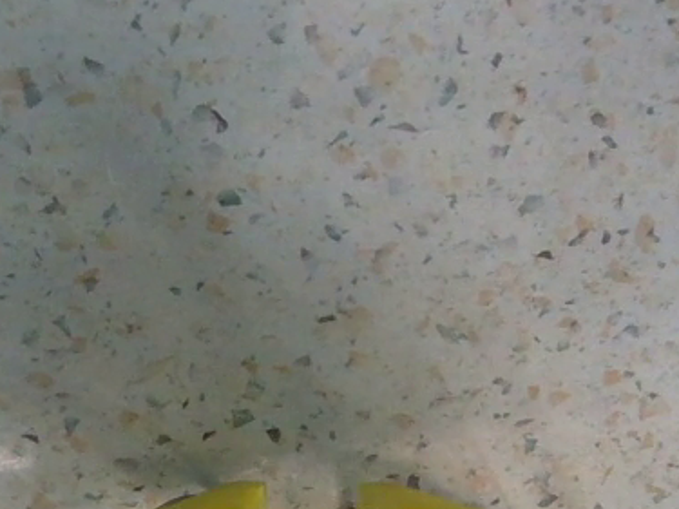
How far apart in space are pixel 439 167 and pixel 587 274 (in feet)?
0.096

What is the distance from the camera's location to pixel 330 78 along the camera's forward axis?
90mm

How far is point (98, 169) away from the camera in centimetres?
8.7

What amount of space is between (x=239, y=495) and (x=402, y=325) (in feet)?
0.110

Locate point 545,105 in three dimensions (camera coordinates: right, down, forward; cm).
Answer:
(2.8, -2.0, 9.8)

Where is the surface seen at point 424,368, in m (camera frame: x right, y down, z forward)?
(0.012, 0.017, 0.105)

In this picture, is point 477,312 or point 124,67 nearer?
point 124,67

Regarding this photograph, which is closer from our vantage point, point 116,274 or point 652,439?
point 116,274

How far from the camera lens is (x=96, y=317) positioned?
92mm

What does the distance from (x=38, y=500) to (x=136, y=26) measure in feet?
0.216

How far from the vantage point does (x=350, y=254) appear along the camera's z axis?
0.320ft

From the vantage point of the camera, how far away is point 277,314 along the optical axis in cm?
9.7

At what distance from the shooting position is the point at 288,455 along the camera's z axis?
104 millimetres

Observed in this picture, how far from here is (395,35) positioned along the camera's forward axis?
0.298 ft

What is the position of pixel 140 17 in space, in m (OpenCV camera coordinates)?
(-0.024, -0.028, 0.083)

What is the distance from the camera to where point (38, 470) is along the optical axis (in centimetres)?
9.6

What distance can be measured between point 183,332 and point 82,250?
1.7 centimetres

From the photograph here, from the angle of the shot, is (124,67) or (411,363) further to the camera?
(411,363)

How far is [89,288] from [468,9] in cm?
6.1

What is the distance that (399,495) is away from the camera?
85 millimetres

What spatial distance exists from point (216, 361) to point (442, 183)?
0.130 feet
